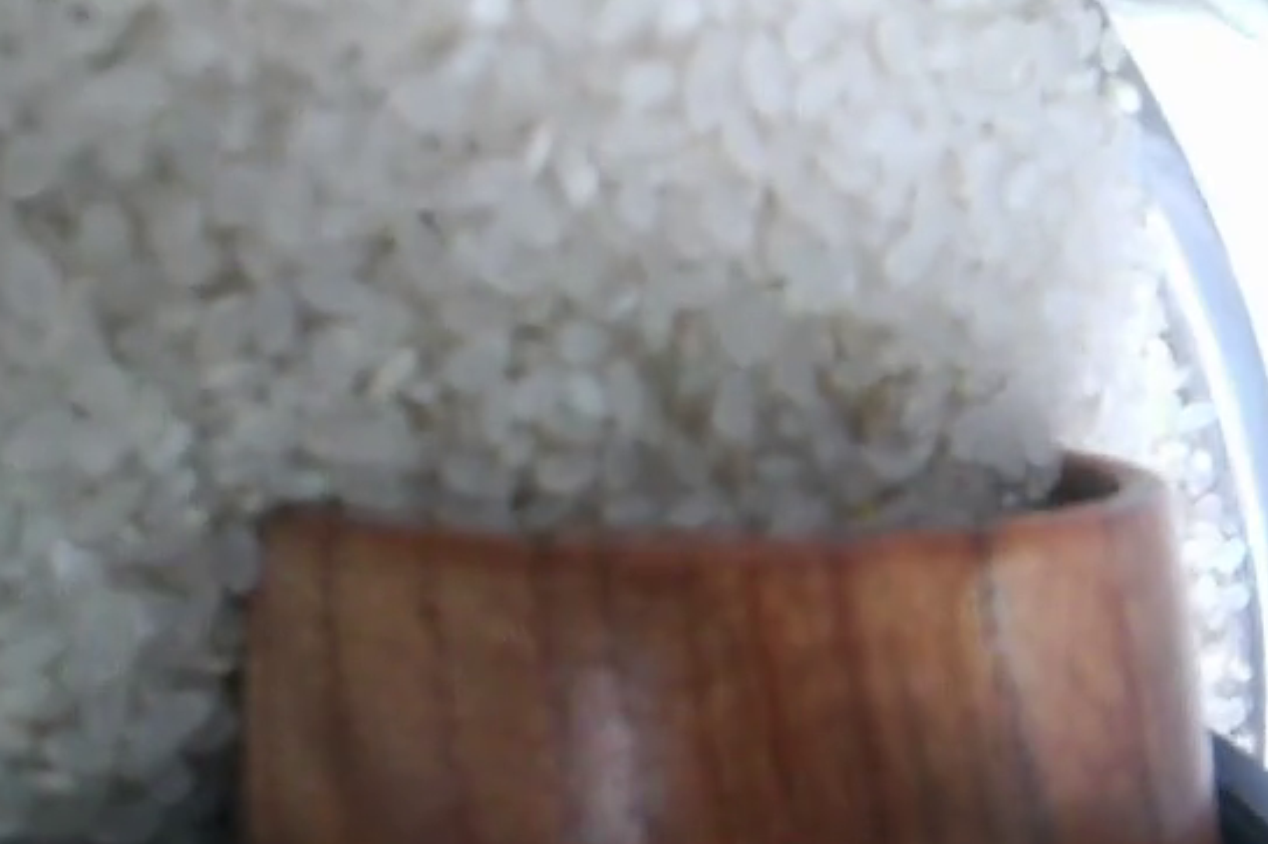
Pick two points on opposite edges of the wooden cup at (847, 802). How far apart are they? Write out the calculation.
Actual size ≈ 6.7 cm
Edge pixels: (244, 837), (1210, 781)
Size in pixels = sqrt((1210 - 244)^2 + (837 - 781)^2) = 968 px
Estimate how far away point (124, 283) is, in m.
0.071
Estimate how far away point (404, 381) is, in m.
0.077
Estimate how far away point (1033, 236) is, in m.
0.102
